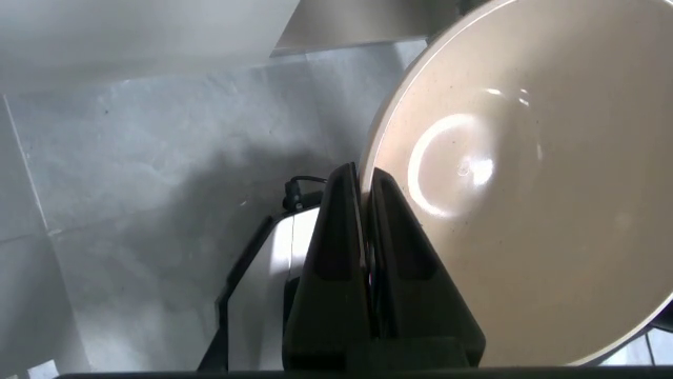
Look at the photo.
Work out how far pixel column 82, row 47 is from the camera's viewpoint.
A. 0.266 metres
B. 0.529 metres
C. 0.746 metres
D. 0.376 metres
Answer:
D. 0.376 metres
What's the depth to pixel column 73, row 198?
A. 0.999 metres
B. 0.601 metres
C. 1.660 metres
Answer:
B. 0.601 metres
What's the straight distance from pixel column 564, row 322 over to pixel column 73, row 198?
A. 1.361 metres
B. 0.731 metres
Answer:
B. 0.731 metres
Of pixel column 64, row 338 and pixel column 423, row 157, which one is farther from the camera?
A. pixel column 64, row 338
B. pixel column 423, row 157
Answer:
A. pixel column 64, row 338
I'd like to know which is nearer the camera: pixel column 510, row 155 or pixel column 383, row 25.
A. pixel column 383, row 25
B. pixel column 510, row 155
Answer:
B. pixel column 510, row 155
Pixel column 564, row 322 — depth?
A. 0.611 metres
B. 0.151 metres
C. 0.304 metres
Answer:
B. 0.151 metres
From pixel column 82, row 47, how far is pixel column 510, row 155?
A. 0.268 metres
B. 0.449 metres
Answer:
B. 0.449 metres
